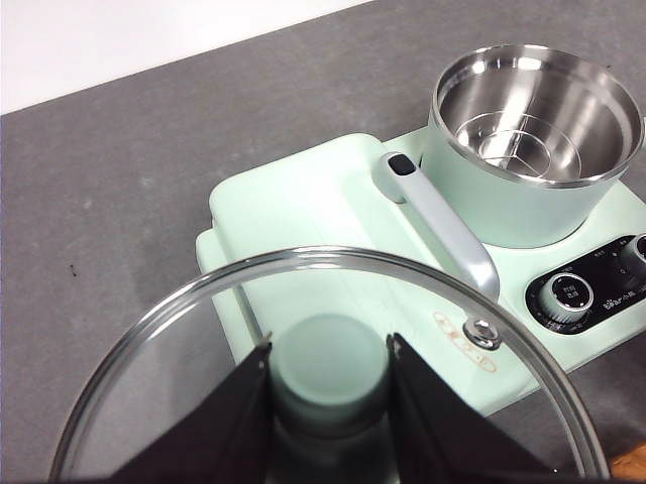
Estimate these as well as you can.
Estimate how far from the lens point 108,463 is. 33.1 centimetres
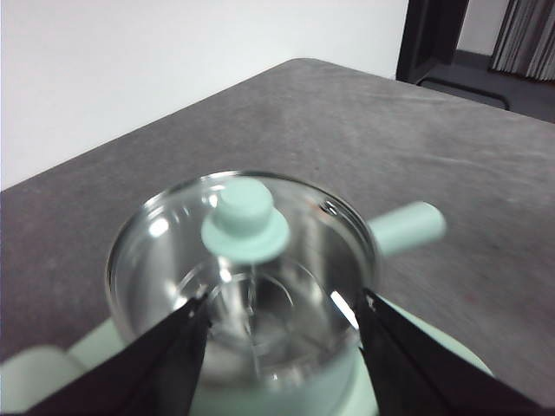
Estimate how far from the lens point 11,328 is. 35.5 centimetres
